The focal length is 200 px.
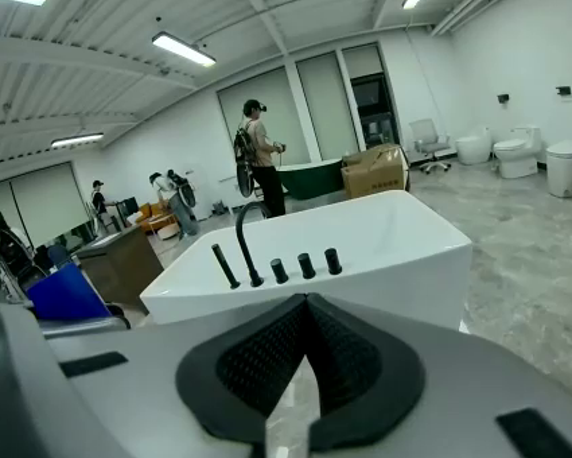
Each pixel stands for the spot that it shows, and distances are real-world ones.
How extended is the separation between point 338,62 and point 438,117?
2183 millimetres

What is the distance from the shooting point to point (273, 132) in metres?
3.81

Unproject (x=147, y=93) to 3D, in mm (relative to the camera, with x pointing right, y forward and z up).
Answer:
(-2903, 3235, 2614)

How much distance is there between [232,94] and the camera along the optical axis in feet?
12.07

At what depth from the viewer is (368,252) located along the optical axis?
49.76 inches

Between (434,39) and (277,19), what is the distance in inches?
117.00

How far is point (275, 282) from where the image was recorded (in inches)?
29.11

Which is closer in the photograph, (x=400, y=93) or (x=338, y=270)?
(x=338, y=270)

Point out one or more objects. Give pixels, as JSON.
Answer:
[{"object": "tub", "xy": [376, 251]}]

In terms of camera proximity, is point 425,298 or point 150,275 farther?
point 150,275

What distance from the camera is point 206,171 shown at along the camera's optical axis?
429.0cm

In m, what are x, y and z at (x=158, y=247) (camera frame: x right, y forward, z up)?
(-2.445, 3.667, -0.389)

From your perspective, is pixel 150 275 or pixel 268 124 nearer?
pixel 150 275

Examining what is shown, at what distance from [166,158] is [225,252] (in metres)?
4.21

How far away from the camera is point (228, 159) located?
4.09 metres

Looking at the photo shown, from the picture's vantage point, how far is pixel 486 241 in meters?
1.11

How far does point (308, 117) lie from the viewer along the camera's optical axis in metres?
3.48

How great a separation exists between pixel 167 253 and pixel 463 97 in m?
6.04
